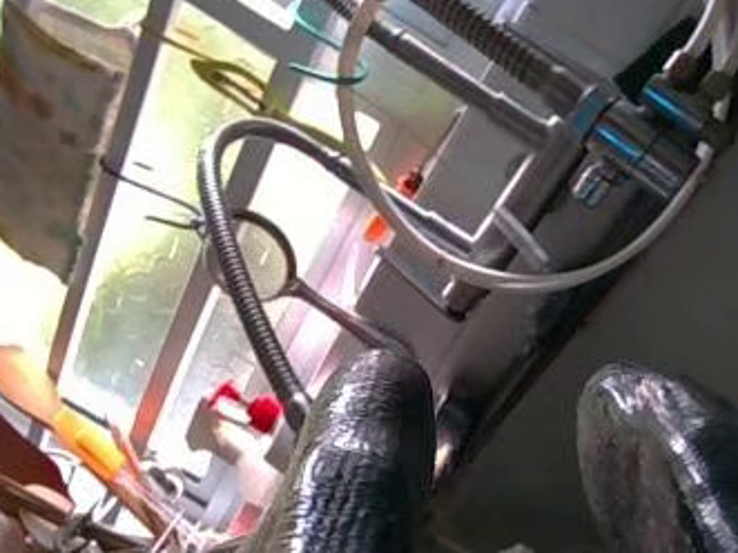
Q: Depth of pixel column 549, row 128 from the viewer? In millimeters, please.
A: 526 mm
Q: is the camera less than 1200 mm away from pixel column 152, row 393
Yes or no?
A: Yes
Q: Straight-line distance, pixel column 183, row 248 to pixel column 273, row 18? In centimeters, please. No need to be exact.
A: 25 cm
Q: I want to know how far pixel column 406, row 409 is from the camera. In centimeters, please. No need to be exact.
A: 8 cm
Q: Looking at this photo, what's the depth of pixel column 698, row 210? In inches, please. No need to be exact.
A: 20 in
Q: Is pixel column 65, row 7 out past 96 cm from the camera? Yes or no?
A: No
